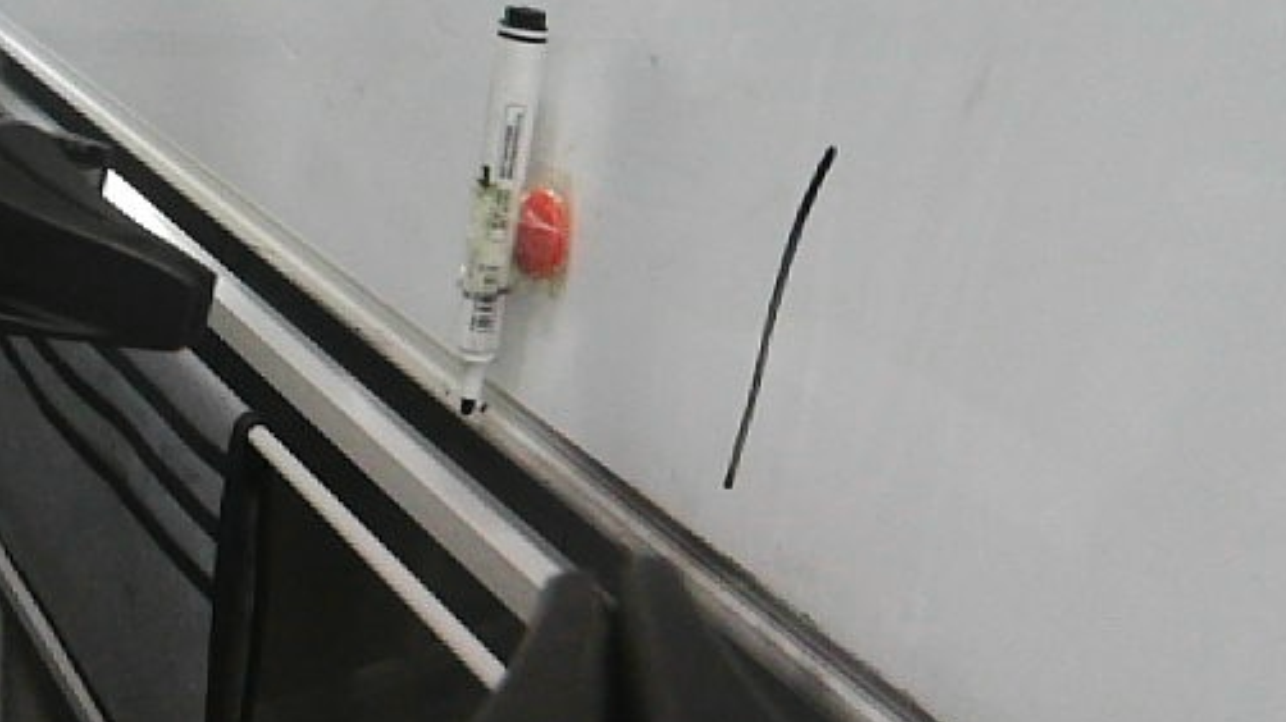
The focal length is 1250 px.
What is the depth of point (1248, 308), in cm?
24.5
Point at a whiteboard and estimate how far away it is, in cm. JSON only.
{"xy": [1084, 462], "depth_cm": 27.5}
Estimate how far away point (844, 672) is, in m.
0.334
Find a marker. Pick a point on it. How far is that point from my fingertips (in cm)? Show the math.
Where the fingertips would meet: pixel (626, 659), depth ≈ 11.7 cm
Marker: pixel (521, 37), depth ≈ 37.3 cm
Forward = object depth − fingertip depth = 37.3 − 11.7 = 25.6 cm
Right of the fingertips ≈ -3.0 cm
Down from the fingertips ≈ -11.6 cm
Total distance = √(forward² + right² + down²) = √(25.6² + (-3.0)² + (-11.6)²) = 28.3 cm
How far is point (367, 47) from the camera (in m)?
0.478
